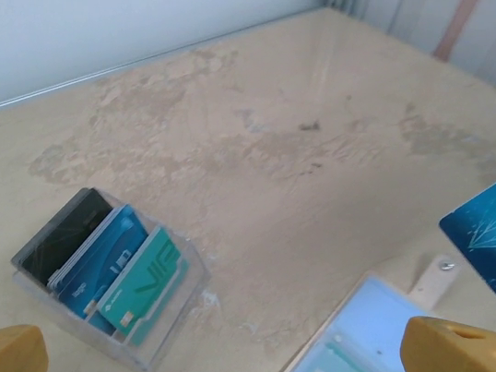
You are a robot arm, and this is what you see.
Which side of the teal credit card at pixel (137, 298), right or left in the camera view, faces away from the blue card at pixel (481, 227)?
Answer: Left
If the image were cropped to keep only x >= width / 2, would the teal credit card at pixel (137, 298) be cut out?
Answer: Yes
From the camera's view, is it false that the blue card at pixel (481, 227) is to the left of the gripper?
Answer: Yes
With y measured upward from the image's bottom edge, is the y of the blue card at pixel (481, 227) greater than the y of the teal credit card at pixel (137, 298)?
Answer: Yes
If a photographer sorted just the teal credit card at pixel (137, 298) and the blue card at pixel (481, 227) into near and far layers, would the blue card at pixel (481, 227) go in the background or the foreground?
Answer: The foreground
